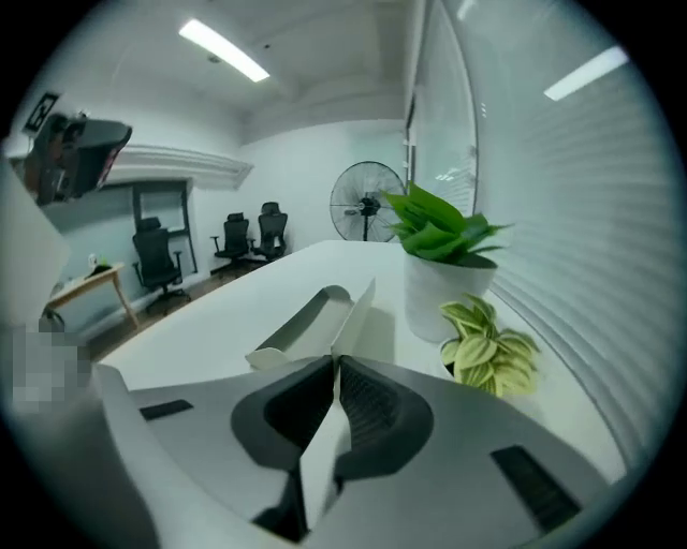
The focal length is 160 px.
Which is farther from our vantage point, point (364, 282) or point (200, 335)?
point (364, 282)

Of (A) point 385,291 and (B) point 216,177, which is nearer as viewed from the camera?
(A) point 385,291

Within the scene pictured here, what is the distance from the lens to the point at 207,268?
2602mm

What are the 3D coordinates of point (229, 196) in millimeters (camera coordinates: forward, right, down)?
(2760, -2345, -1584)

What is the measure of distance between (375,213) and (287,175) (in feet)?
6.73

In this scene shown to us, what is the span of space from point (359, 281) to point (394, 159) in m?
2.45

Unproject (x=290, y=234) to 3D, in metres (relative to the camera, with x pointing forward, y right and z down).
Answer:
(2.874, -0.972, -0.724)

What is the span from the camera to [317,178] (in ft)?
7.97

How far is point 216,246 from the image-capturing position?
2531 millimetres

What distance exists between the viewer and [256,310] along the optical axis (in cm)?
32.9

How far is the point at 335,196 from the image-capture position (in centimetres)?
154.5

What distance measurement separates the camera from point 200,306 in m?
0.33

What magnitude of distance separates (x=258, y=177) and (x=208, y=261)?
6.168 ft

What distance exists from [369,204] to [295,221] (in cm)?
178.8

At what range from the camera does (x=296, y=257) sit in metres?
0.66

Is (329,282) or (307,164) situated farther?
(307,164)

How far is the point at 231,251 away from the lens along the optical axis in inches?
105.55
